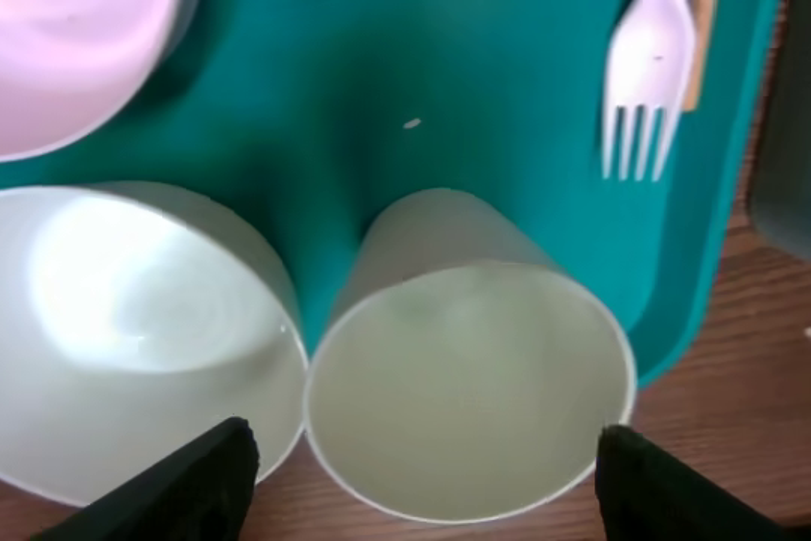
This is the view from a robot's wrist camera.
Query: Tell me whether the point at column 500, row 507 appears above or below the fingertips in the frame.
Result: Below
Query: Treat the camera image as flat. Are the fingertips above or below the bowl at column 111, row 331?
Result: Below
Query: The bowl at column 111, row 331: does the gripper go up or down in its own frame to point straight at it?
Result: Down
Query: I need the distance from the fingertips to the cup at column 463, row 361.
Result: 3.0 in
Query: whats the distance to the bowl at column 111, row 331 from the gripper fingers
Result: 6.0 in
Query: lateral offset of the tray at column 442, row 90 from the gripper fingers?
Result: 0.2 in to the right
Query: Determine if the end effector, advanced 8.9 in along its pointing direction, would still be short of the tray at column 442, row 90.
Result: No
